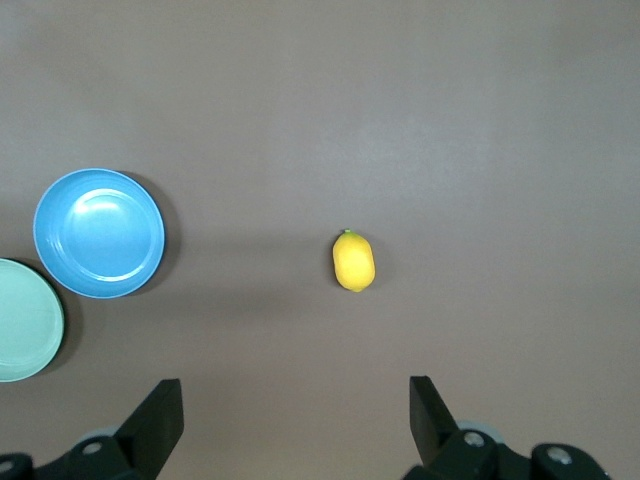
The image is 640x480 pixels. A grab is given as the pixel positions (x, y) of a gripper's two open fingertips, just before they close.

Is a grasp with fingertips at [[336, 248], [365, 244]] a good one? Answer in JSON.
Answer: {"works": false, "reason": "too_narrow"}

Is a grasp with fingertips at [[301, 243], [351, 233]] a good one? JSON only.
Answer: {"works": false, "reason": "finger_hits_object"}

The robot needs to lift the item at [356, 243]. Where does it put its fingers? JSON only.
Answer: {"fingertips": [[327, 264], [378, 256]]}

